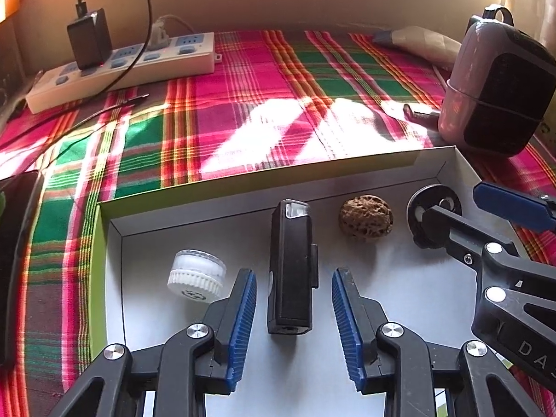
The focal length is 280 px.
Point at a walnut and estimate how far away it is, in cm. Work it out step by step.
Pixel: (366, 216)
Opposite edges: (338, 217), (393, 217)
Apparent span = 393 - 338 = 55 px
True span: about 3.2 cm
Distance from the camera = focal length * true span / apparent span = 280 * 3.2 / 55 = 16.3 cm
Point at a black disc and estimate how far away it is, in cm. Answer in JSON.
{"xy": [435, 195], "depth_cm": 16.7}
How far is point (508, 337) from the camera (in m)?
0.06
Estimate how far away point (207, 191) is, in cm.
14.9
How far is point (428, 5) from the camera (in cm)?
38.6
